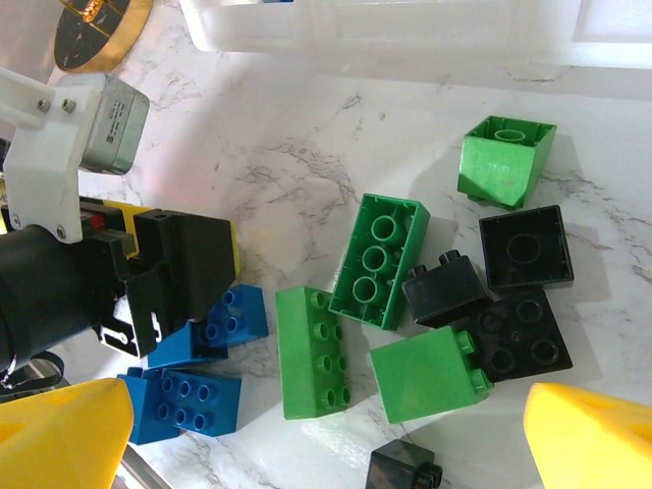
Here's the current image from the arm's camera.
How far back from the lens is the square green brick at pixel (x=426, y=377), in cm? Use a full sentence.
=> The depth of the square green brick at pixel (x=426, y=377) is 16.4 cm.
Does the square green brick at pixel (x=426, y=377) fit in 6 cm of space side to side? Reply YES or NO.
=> YES.
